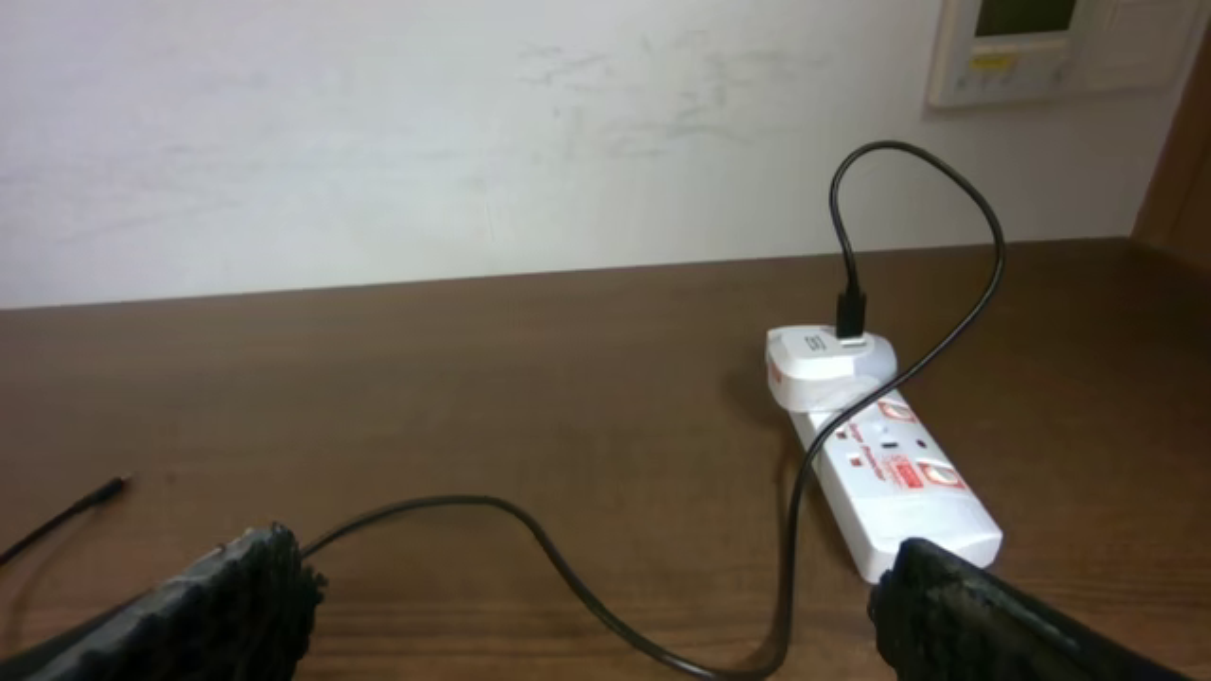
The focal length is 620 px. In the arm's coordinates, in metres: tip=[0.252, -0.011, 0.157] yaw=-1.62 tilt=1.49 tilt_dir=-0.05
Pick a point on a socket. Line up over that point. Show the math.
Socket: at (899, 481)
Where the gripper would land: below the image
Gap right in the image ≈ 0.139 m
Gap up in the image ≈ 0.167 m
Image right, in the arm's axes = (cos(yaw), sin(yaw)) = (cos(-1.62), sin(-1.62)) = (-0.049, -0.999)
Image up, in the arm's axes = (-sin(yaw), cos(yaw)) = (0.999, -0.049)
Move = gap right · image right + gap up · image up = 0.139 · (-0.049, -0.999) + 0.167 · (0.999, -0.049) = (0.160, -0.147) m
Goal = tip + move = (0.252, -0.011) + (0.160, -0.147) = (0.412, -0.158) m
Distance to move = √(0.160² + (-0.147)²) = 0.217 m
Lined up before the move (within 0.02 m)? 0.217 ≥ 0.02, so no
